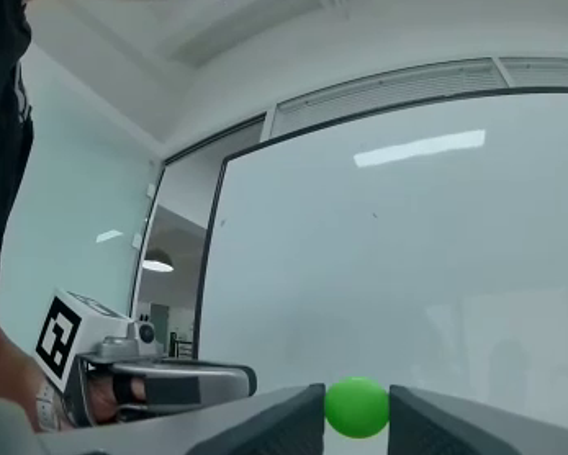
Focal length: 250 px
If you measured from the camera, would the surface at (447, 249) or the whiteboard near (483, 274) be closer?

For the surface at (447, 249) versus the whiteboard near (483, 274), closer to the camera is the whiteboard near (483, 274).

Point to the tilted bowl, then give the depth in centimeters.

This photo doesn't show any tilted bowl.

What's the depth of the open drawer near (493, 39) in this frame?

The camera can't see the open drawer from here.

